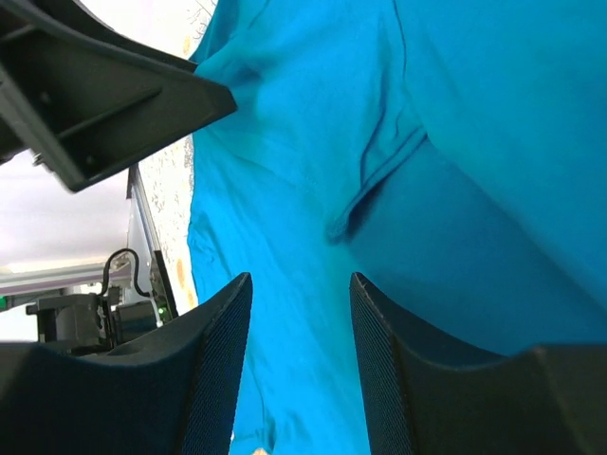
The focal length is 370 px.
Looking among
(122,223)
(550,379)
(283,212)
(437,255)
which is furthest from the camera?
(122,223)

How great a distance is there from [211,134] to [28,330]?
305mm

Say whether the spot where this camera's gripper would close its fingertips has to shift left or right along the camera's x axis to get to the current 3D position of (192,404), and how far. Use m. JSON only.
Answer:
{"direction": "left", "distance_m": 0.020}

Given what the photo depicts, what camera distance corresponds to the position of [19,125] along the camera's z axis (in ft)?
0.493

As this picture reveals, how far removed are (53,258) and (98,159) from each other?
68.3 centimetres

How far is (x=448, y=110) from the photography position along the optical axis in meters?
0.112

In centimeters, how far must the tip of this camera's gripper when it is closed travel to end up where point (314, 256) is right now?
4.5

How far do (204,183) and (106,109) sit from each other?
0.149 metres

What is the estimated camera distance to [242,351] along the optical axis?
0.124m

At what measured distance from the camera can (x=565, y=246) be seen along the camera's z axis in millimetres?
92

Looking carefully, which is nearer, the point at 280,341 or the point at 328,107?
the point at 328,107

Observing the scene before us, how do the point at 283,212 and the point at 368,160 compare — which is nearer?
the point at 368,160

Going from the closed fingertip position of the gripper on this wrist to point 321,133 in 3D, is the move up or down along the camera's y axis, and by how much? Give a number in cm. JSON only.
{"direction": "up", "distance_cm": 6.1}

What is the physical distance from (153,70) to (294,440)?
0.714 feet

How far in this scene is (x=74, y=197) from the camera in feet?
2.083

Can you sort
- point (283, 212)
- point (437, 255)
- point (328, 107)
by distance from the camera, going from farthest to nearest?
point (283, 212), point (328, 107), point (437, 255)

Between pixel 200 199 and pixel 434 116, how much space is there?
24.6 centimetres

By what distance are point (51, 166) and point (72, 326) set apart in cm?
31.8

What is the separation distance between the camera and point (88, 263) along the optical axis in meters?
0.770

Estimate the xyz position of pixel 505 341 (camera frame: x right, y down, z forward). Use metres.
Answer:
(0.060, 0.033, 0.110)

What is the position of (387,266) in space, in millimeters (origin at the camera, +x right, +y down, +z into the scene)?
(33, 14, 149)

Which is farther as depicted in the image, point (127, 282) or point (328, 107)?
point (127, 282)

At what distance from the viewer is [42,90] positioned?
0.157 metres

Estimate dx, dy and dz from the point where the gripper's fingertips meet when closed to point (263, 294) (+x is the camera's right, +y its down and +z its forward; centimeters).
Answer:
(-2.6, 2.2, 9.8)

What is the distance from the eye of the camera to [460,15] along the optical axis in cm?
10.9

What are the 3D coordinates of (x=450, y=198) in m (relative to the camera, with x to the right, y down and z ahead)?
(0.048, -0.011, 0.121)

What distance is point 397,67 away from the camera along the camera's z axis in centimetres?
12.8
